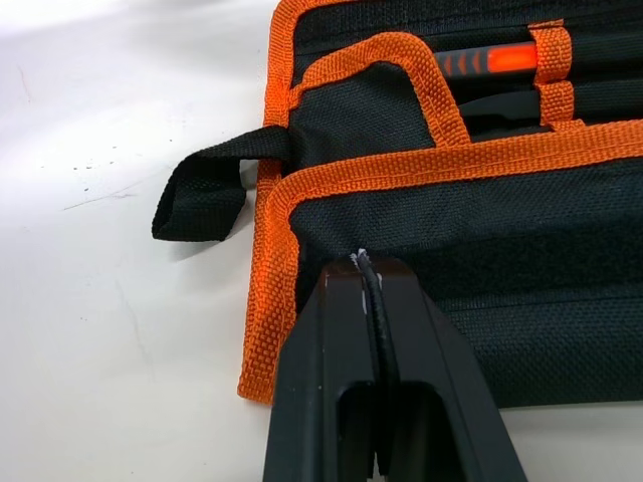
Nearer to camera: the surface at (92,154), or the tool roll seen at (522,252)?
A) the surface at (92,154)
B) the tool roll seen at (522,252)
B)
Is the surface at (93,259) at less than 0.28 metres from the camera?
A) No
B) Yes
B)
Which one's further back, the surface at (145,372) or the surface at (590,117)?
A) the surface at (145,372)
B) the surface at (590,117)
B)
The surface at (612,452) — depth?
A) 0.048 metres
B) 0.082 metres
B)
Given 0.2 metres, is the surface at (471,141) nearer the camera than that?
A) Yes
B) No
A)
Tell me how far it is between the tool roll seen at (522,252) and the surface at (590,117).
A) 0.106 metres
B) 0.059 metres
B)
